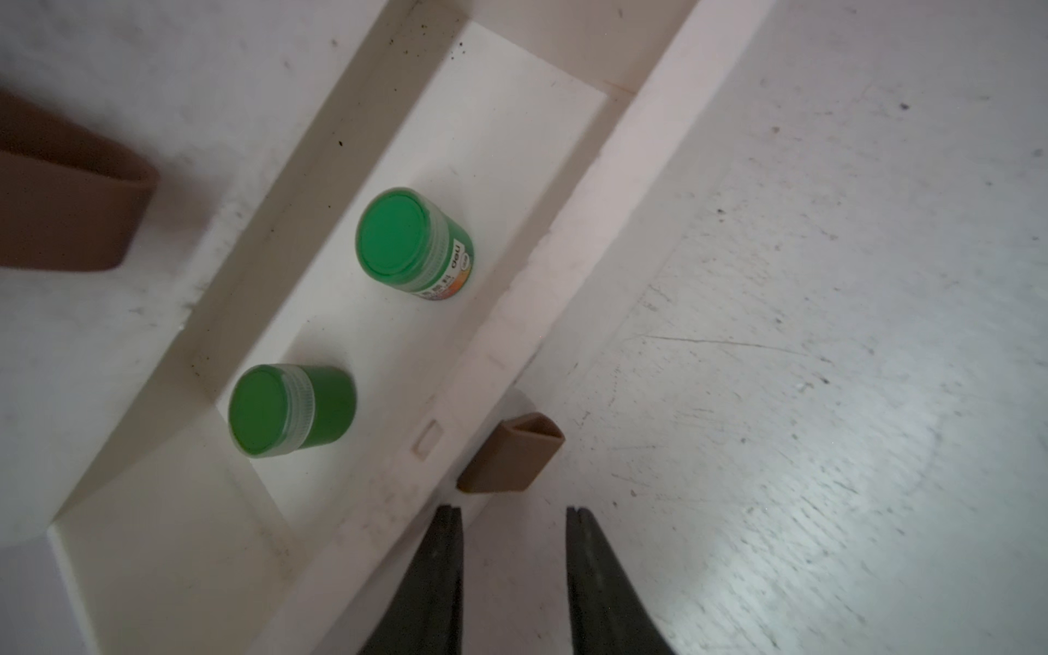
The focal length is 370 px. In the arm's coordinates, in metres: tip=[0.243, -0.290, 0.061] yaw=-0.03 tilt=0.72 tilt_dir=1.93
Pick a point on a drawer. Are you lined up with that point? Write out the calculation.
Drawer: pixel (567, 227)
Spot straight below the gripper: (565, 485)
Error right in the picture ~ 0.019 m
Error up in the picture ~ 0.064 m
Picture right, in the arm's axes = (cos(yaw), sin(yaw)) = (cos(-0.03), sin(-0.03)) = (1.000, -0.030)
Picture up, in the arm's axes = (-sin(yaw), cos(yaw)) = (0.030, 1.000)
Move = error right * picture right + error up * picture up = 0.019 * (1.000, -0.030) + 0.064 * (0.030, 1.000) = (0.021, 0.063) m
Goal = tip + move = (0.243, -0.290) + (0.021, 0.063) = (0.264, -0.227) m
Length of the move = sqrt(0.021**2 + 0.063**2) = 0.066 m
Lined up (within 0.02 m)? 0.066 >= 0.02, so no
